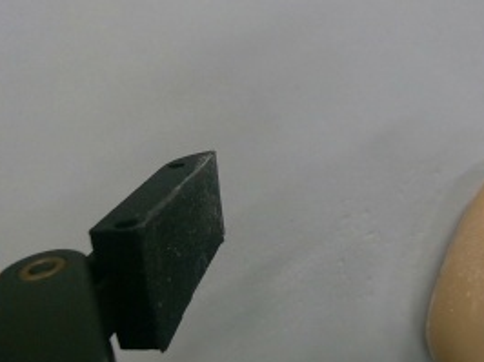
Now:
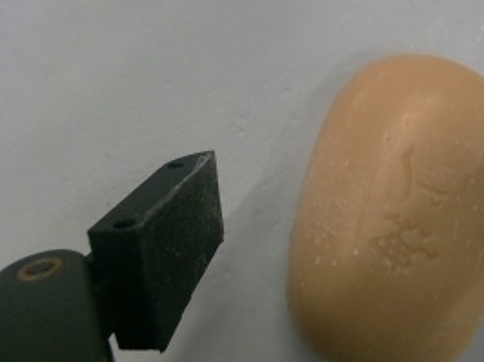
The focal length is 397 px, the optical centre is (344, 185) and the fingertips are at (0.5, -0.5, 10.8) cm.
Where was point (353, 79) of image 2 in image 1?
out of view
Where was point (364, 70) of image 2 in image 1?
out of view
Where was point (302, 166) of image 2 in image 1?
[449, 223]
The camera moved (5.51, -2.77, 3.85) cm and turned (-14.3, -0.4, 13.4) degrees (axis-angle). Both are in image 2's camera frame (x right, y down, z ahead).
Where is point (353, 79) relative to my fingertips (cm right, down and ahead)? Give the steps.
Same point in image 1: out of view, so can't triangulate
Depth by eye ≈ 11.9 cm
Right of the camera = (x - centre x) · depth / focal length = (353 - 344) · 11.9 / 397 = 0.3 cm
Down from the camera = (y - centre y) · depth / focal length = (79 - 185) · 11.9 / 397 = -3.2 cm
From the fingertips = (right, down, depth) - fingertips = (0.3, -3.2, 11.9) - (0.5, -0.5, 10.8) = (-0.2, -2.7, 1.1) cm
Is that point where the fingertips would close? no
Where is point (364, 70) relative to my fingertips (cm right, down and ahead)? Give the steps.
Same point in image 1: out of view, so can't triangulate
Depth by eye ≈ 11.9 cm
Right of the camera = (x - centre x) · depth / focal length = (364 - 344) · 11.9 / 397 = 0.6 cm
Down from the camera = (y - centre y) · depth / focal length = (70 - 185) · 11.9 / 397 = -3.4 cm
From the fingertips = (right, down, depth) - fingertips = (0.6, -3.4, 11.9) - (0.5, -0.5, 10.8) = (0.1, -2.9, 1.1) cm
Is that point where the fingertips would close? no
